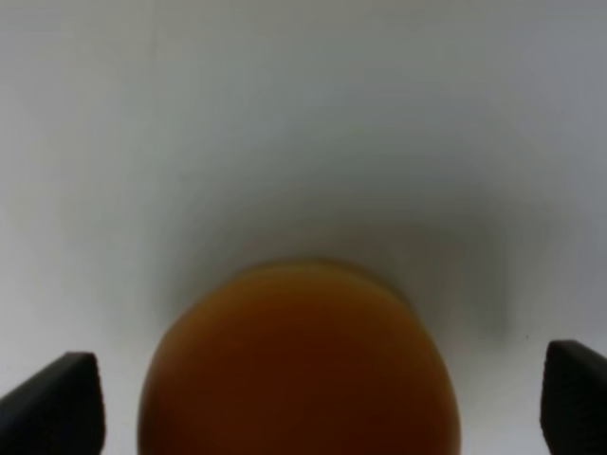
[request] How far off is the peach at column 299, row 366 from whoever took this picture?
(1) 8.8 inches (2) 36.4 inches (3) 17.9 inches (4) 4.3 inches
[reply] 4
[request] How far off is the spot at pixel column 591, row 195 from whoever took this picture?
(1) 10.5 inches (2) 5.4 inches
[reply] 2
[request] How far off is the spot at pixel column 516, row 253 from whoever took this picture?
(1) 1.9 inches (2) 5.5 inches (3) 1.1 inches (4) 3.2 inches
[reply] 2
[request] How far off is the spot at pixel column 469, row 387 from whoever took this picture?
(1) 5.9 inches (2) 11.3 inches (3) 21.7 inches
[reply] 1
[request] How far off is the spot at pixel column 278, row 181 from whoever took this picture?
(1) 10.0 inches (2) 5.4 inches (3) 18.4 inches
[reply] 2
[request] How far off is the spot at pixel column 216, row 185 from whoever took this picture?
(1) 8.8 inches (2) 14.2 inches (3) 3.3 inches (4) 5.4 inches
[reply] 4
